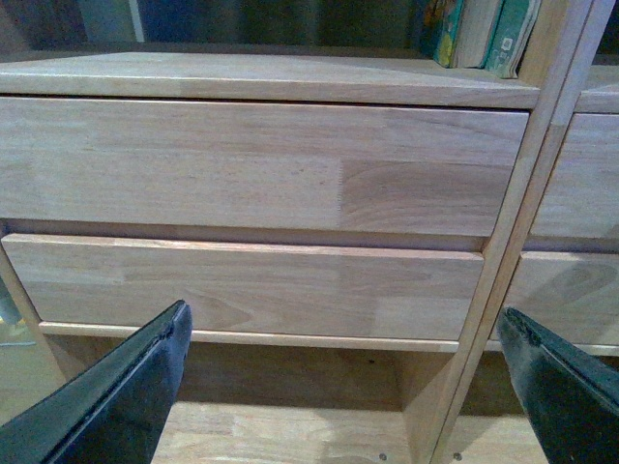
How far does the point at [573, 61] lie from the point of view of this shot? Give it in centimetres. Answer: 32.1 cm
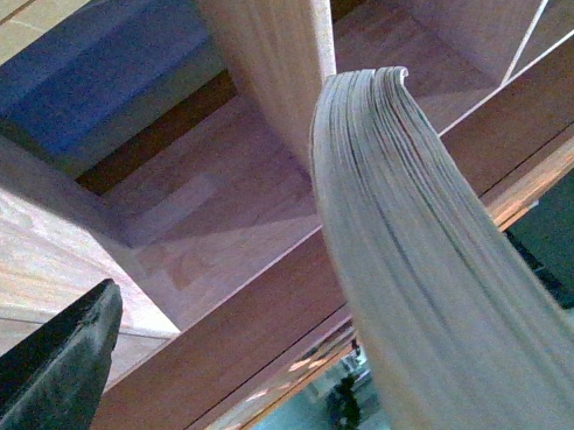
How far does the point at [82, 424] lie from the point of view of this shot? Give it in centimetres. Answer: 8.4 cm
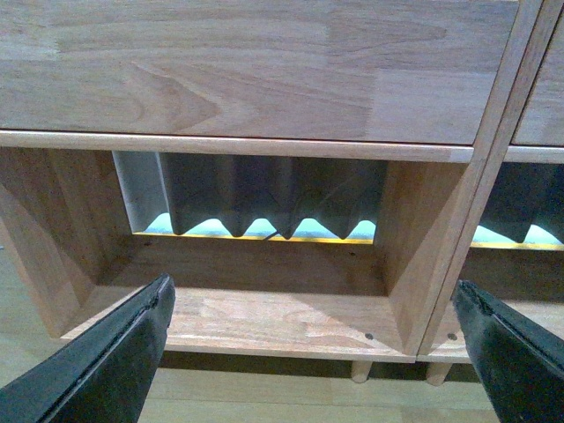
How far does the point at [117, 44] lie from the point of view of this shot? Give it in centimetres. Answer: 33.0 cm
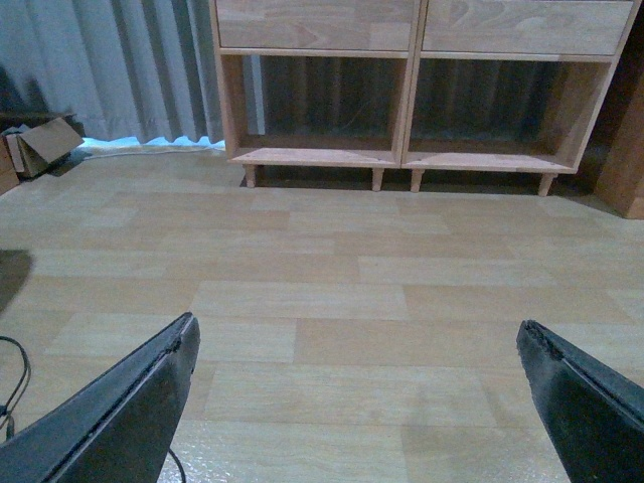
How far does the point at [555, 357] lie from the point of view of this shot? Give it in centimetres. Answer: 8.7 cm
